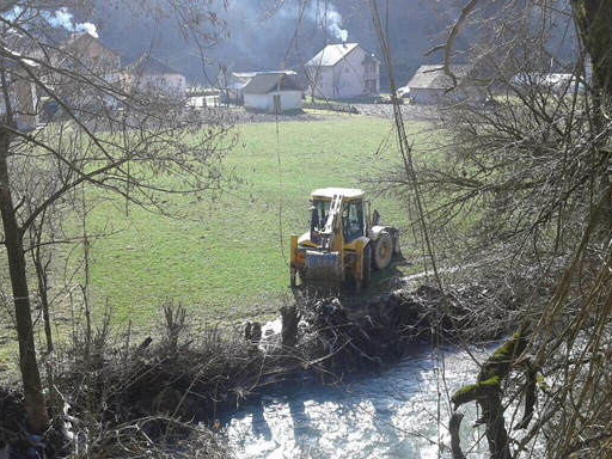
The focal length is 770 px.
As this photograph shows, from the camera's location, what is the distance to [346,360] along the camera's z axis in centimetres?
1175

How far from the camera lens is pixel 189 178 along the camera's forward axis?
8.24 m

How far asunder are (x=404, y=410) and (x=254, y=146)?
20.1 metres

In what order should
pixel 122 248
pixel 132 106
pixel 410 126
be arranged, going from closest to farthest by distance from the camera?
pixel 132 106 < pixel 410 126 < pixel 122 248

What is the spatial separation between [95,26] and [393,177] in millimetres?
6026

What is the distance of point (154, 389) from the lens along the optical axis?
10.2 meters

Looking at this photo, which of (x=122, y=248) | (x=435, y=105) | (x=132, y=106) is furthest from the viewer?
(x=122, y=248)

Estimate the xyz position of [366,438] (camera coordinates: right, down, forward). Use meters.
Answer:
(0.75, 2.61, 9.58)

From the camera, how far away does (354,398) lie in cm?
1085

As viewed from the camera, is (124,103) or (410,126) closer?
(124,103)

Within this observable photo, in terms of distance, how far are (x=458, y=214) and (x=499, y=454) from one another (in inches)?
200

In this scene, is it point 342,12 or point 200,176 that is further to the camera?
point 200,176

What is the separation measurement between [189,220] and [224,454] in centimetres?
1183

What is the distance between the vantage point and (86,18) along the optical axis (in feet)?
21.5

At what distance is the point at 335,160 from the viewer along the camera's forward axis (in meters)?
26.3

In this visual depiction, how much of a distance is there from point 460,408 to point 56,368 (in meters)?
4.84

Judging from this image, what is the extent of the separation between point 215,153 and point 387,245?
763 centimetres

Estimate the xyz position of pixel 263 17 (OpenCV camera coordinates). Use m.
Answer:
(-0.16, -0.80, 2.89)

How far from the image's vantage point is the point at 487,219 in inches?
306

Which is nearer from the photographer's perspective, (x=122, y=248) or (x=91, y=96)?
(x=91, y=96)

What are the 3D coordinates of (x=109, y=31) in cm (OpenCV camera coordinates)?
(-186, -187, 723)

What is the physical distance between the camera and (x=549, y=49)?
6.51 meters

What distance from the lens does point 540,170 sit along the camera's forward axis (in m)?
4.55
